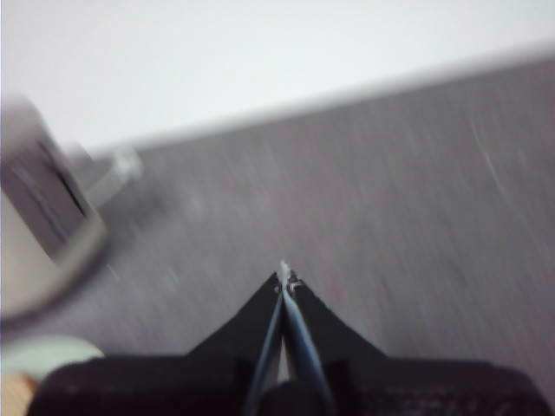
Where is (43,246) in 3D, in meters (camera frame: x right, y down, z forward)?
(-0.213, 0.035, 0.349)

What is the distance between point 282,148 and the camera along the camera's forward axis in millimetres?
605

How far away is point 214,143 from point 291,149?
0.603 ft

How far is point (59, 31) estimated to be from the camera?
719 millimetres

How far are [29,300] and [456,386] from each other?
0.386m

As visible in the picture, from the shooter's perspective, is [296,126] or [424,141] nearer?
[424,141]

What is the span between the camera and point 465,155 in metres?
0.449

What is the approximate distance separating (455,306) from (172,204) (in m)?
0.378

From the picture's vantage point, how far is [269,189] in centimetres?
49.9

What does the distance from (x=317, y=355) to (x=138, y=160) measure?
2.118ft

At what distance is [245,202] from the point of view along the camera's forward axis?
0.483m

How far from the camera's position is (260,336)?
8.7 cm

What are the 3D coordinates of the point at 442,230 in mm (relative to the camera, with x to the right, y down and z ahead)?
(140, 21, 347)

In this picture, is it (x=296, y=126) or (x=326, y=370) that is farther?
(x=296, y=126)

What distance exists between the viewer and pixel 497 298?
273mm

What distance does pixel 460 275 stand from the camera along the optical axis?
299mm

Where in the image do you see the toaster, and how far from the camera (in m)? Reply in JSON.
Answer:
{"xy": [43, 217], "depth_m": 0.352}

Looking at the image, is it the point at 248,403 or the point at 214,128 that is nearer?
the point at 248,403
